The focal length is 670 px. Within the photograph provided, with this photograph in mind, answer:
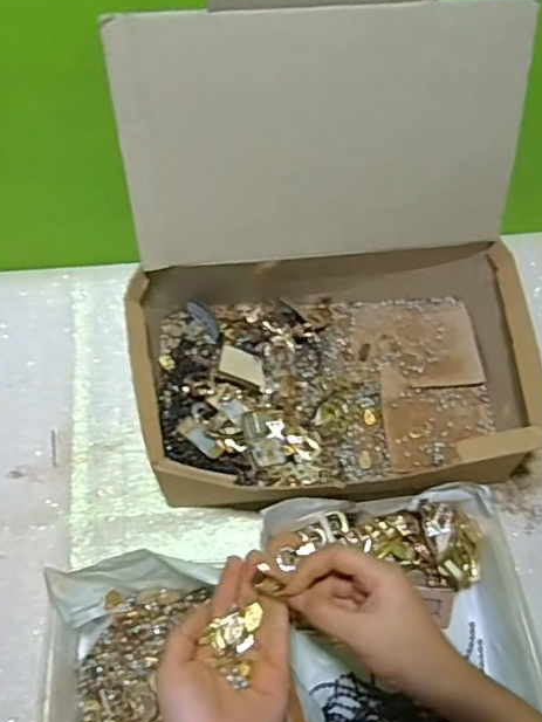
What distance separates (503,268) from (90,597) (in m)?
0.45

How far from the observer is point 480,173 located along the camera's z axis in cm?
56.9

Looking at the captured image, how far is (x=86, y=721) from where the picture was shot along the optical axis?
1.639 ft

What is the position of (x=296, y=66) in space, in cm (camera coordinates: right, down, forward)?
(2.0, -22.0, 51.8)

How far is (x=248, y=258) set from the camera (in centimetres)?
59.2

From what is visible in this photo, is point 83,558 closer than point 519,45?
No

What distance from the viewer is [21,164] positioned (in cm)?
58.8

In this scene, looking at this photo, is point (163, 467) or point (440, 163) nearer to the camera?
point (163, 467)

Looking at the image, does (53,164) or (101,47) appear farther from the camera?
(53,164)

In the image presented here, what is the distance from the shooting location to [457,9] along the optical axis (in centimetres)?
49.5

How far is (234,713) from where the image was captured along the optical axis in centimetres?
39.9

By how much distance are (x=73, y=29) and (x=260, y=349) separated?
292mm

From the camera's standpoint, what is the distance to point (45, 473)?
2.012 feet

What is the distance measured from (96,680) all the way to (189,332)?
0.32 m

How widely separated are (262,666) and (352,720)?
0.444 feet

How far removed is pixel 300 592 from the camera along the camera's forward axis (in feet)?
1.38

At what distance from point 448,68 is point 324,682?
492 millimetres

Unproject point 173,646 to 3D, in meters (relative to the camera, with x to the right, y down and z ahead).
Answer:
(-0.062, 0.182, 0.417)

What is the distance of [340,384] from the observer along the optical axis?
634 millimetres

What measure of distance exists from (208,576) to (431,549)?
17.9cm

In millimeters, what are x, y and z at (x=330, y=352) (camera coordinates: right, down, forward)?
(59, -7, 657)
